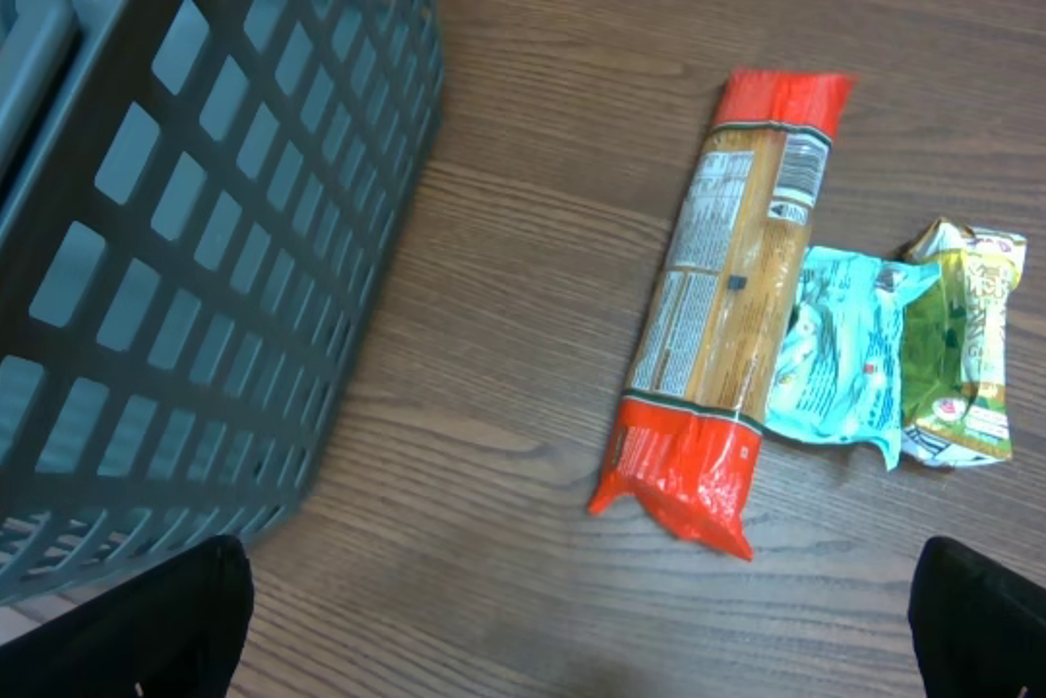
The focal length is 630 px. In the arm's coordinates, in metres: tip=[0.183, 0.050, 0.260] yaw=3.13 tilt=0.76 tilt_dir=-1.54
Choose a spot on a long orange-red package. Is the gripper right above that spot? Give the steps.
Long orange-red package: at (686, 439)
Going straight down, the gripper lands at: (585, 555)
Error right in the image: about 0.052 m
Error up in the image: about 0.058 m
Image right, in the arm's axes = (cos(yaw), sin(yaw)) = (cos(3.13), sin(3.13)) = (-1.000, 0.012)
Image up, in the arm's axes = (-sin(yaw), cos(yaw)) = (-0.012, -1.000)
Move = error right * image right + error up * image up = 0.052 * (-1.000, 0.012) + 0.058 * (-0.012, -1.000) = (-0.053, -0.057) m
Goal = tip + move = (0.183, 0.050) + (-0.053, -0.057) = (0.130, -0.007) m
Length of the move = sqrt((-0.053)^2 + (-0.057)^2) = 0.078 m
Lined up (within 0.02 m)? 0.078 >= 0.02, so no
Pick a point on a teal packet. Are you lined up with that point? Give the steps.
Teal packet: at (831, 404)
Going straight down, the gripper lands at: (585, 555)
Error right in the image: about 0.132 m
Error up in the image: about 0.079 m
Image right, in the arm's axes = (cos(yaw), sin(yaw)) = (cos(3.13), sin(3.13)) = (-1.000, 0.012)
Image up, in the arm's axes = (-sin(yaw), cos(yaw)) = (-0.012, -1.000)
Move = error right * image right + error up * image up = 0.132 * (-1.000, 0.012) + 0.079 * (-0.012, -1.000) = (-0.133, -0.077) m
Goal = tip + move = (0.183, 0.050) + (-0.133, -0.077) = (0.050, -0.027) m
Length of the move = sqrt((-0.133)^2 + (-0.077)^2) = 0.154 m
Lined up (within 0.02 m)? 0.154 >= 0.02, so no
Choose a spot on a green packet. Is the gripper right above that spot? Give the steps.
Green packet: at (957, 429)
Going straight down, the gripper lands at: (585, 555)
Error right in the image: about 0.186 m
Error up in the image: about 0.062 m
Image right, in the arm's axes = (cos(yaw), sin(yaw)) = (cos(3.13), sin(3.13)) = (-1.000, 0.012)
Image up, in the arm's axes = (-sin(yaw), cos(yaw)) = (-0.012, -1.000)
Move = error right * image right + error up * image up = 0.186 * (-1.000, 0.012) + 0.062 * (-0.012, -1.000) = (-0.187, -0.060) m
Goal = tip + move = (0.183, 0.050) + (-0.187, -0.060) = (-0.004, -0.010) m
Length of the move = sqrt((-0.187)^2 + (-0.060)^2) = 0.196 m
Lined up (within 0.02 m)? 0.196 >= 0.02, so no
